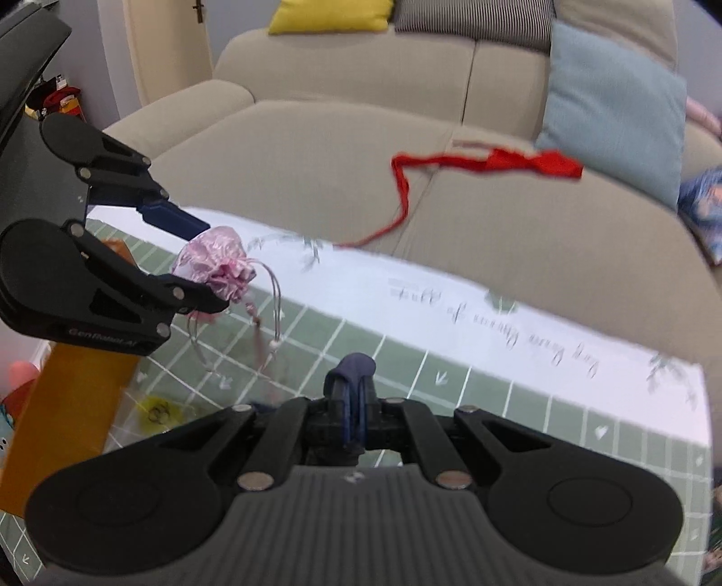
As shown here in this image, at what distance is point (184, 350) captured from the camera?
1.113 feet

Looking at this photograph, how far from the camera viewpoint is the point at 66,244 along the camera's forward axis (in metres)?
0.098

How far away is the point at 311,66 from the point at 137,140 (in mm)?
599

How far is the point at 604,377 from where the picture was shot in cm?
30.8

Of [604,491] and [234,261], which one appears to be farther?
[234,261]

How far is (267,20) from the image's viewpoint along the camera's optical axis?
98.3 centimetres

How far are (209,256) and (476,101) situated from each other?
0.932 meters

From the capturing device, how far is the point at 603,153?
587mm

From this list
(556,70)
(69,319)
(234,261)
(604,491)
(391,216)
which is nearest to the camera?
(604,491)

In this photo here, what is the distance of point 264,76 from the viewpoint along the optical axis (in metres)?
0.985

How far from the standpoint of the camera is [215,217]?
515 millimetres

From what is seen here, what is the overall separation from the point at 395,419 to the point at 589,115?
2.895 ft

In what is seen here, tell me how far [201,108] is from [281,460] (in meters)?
1.171

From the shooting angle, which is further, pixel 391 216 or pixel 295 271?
pixel 391 216

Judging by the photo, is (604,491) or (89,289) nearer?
(604,491)

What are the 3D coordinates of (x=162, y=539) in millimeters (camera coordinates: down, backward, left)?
(37, -37, 30)

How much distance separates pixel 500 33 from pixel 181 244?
0.987 metres

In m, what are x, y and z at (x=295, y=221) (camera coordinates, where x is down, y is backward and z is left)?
(-0.128, -0.509, 0.092)

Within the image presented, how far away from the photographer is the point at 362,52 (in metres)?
0.837

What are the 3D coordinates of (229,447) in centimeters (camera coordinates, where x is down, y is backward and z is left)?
(3.3, -6.9, 2.9)

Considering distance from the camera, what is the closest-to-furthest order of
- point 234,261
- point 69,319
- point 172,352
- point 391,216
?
point 69,319, point 234,261, point 172,352, point 391,216

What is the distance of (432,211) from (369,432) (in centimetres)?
47.5

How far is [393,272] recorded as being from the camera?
420 mm
